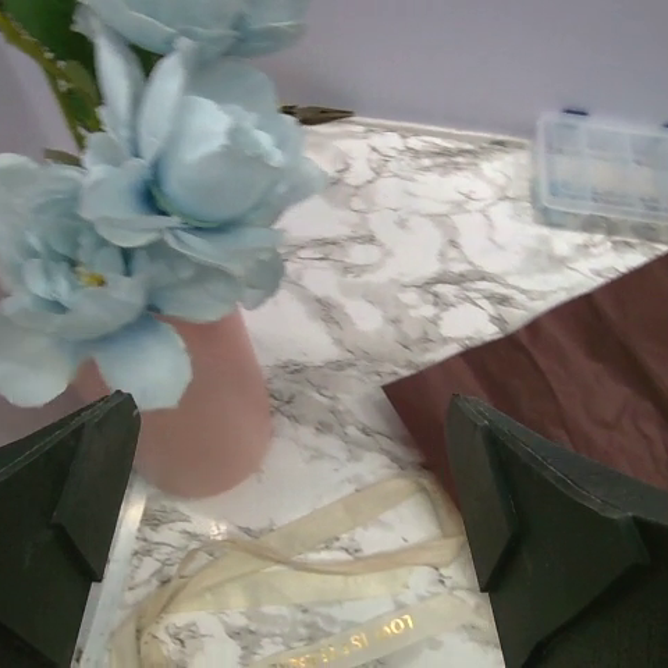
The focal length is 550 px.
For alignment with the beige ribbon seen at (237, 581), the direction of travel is left.
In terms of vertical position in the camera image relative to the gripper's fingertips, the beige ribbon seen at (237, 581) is further down.
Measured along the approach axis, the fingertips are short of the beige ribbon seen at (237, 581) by 4.9 cm.
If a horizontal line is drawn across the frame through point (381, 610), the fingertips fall above it.
